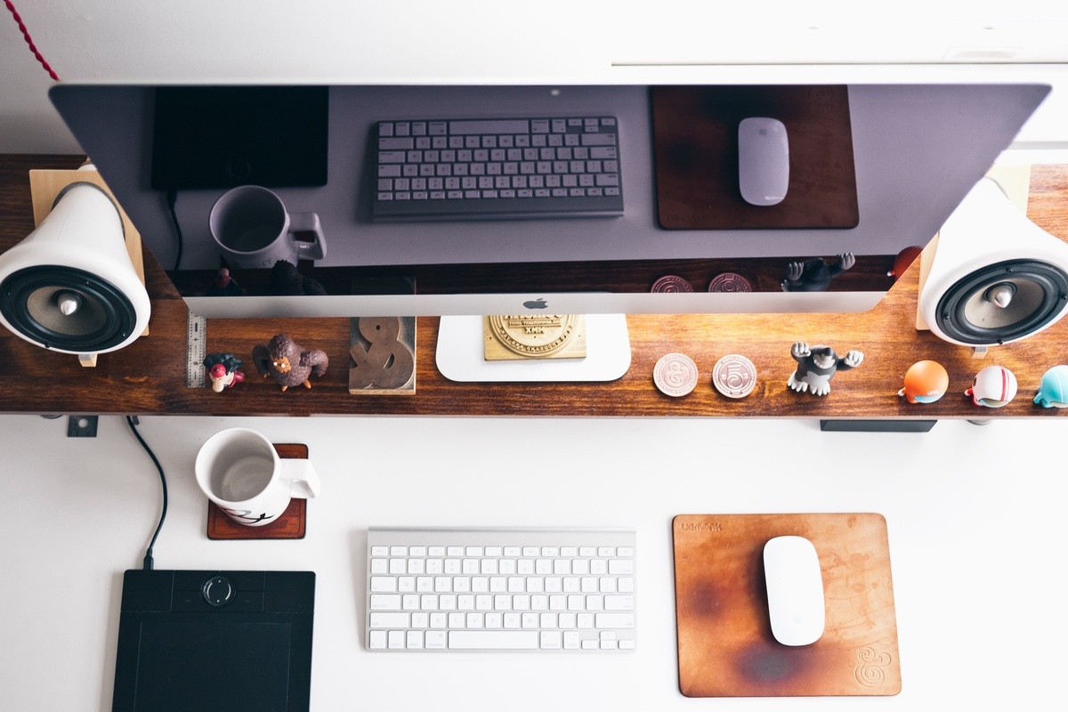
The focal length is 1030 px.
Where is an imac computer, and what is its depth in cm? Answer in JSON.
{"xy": [551, 254], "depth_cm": 83.0}
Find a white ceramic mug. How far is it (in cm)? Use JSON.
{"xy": [251, 476], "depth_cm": 105.9}
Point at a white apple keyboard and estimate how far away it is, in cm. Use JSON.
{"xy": [501, 589], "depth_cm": 104.9}
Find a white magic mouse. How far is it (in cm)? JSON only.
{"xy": [794, 590], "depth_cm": 102.2}
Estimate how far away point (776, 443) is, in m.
1.087
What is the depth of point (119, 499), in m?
1.058
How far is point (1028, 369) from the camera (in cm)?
99.4
